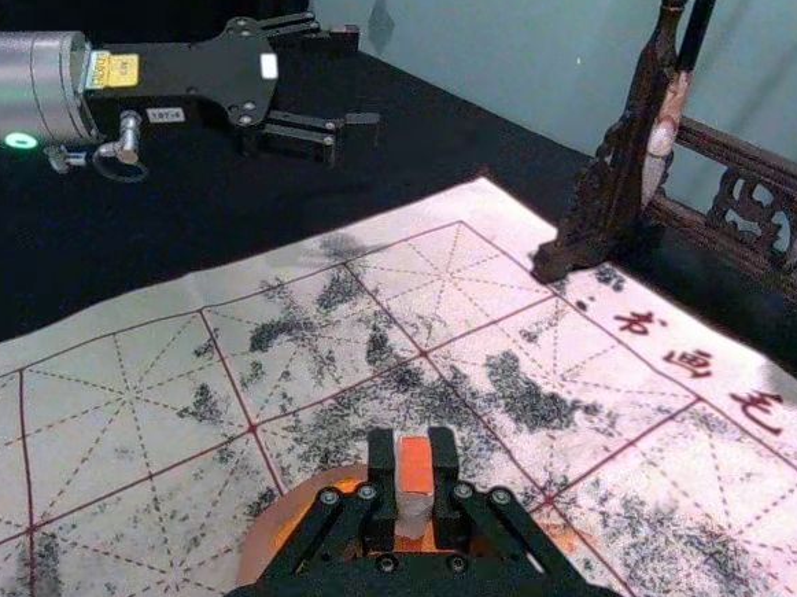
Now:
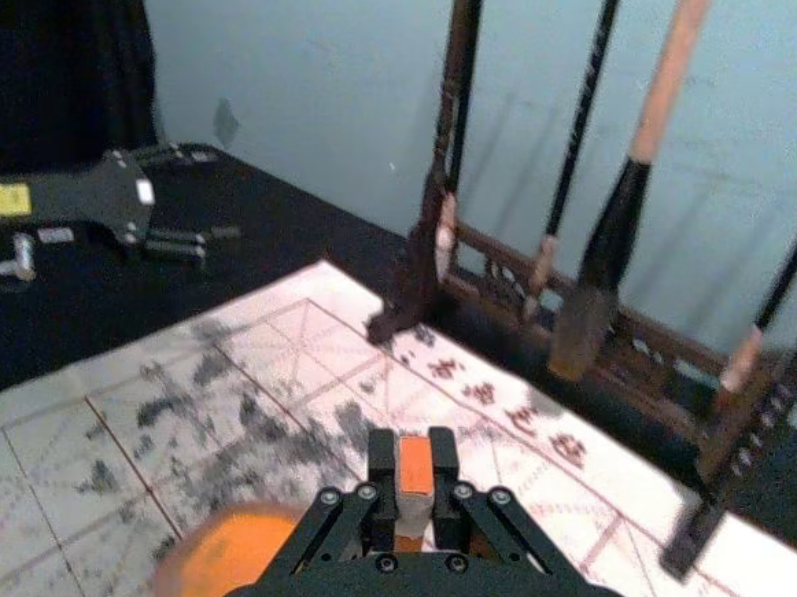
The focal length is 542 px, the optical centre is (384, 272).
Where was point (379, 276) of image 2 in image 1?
[552, 200]
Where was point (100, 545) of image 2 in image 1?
[192, 484]
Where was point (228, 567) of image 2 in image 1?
hidden
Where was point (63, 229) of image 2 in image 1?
[175, 109]
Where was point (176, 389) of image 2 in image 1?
[297, 311]
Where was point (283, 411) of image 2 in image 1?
[419, 353]
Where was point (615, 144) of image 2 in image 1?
out of view
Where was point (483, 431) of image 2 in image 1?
[696, 417]
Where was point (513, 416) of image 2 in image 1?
[744, 402]
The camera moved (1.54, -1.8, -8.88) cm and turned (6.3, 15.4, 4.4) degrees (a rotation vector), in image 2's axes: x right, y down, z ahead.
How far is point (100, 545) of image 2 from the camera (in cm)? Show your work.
Same point in image 1: (192, 484)
Lens distortion: small
With the camera's turn undone = (192, 484) rotated by (-6.3, -15.4, -4.4) degrees = (12, 619)
Disparity in x = 12 - 100 = -88 px
Pixels from centre = 12 - 384 = -372 px
Depth = (focal length * move right - pixels from centre * move ahead) / disparity = (542 * 1.54 - (-372) * (-8.88)) / (-88) = (834.68 - 3303.36) / (-88) = -2468.68 / (-88) = 28.1 cm
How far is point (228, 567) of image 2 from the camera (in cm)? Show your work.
Same point in image 1: hidden, so can't triangulate
Estimated depth ≈ 26.2 cm
